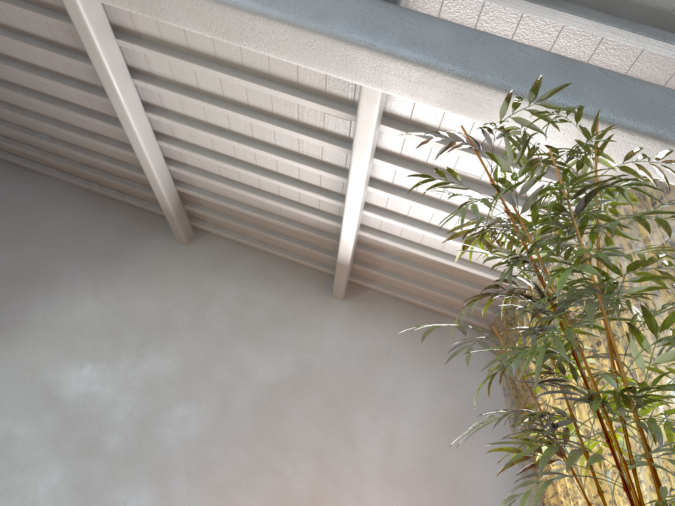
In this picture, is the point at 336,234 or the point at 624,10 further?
the point at 336,234

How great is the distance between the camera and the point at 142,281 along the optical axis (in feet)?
22.7

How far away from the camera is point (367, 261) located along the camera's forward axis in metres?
6.34

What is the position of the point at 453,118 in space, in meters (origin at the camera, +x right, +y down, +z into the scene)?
(0.76, -0.88, 3.82)

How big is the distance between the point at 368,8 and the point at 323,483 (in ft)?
16.1

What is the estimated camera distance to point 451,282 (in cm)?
590

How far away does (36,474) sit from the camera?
6.02 meters

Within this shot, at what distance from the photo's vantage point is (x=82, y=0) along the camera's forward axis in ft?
12.1

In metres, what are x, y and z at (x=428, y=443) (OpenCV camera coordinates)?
(0.98, 2.07, 6.34)

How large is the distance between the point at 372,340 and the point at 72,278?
360cm

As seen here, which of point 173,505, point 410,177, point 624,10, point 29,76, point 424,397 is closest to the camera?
point 624,10

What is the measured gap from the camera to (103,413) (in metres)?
6.29

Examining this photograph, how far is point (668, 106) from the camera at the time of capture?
264 cm

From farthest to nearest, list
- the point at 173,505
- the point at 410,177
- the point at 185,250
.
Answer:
1. the point at 185,250
2. the point at 173,505
3. the point at 410,177

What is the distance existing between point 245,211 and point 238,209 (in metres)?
0.08

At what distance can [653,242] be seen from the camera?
10699mm

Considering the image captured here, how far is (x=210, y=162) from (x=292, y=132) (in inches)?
53.5

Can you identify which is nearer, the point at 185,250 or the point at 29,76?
the point at 29,76

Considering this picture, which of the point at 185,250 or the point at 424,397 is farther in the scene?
the point at 185,250

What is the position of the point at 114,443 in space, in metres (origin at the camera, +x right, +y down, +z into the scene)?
(-2.36, 2.01, 6.18)

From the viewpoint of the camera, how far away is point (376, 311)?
22.7ft

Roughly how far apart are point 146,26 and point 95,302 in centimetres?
376

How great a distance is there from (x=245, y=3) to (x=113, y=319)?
16.0 feet
